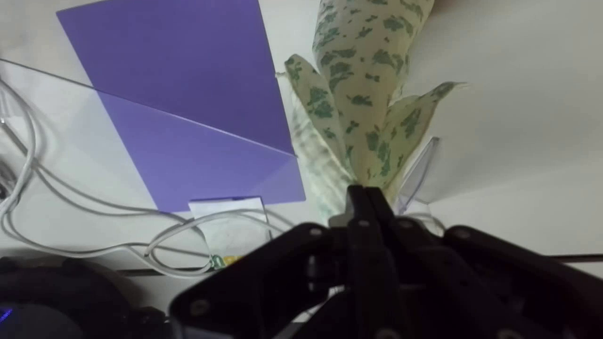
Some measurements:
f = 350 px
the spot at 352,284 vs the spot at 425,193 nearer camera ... spot at 352,284
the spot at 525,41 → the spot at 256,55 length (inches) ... 12.5
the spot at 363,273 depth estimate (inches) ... 3.6
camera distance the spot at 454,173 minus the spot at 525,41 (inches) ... 4.2
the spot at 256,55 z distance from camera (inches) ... 17.2
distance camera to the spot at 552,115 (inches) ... 17.3
